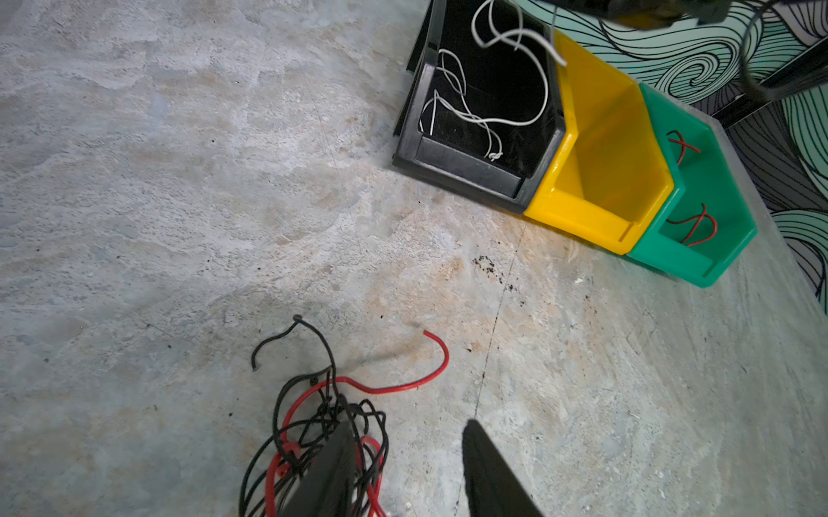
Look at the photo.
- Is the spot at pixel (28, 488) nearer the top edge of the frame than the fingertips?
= no
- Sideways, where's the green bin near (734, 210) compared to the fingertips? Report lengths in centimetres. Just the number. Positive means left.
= -34.4
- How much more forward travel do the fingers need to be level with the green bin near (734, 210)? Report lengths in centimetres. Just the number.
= 22.9
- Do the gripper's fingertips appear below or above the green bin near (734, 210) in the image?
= below
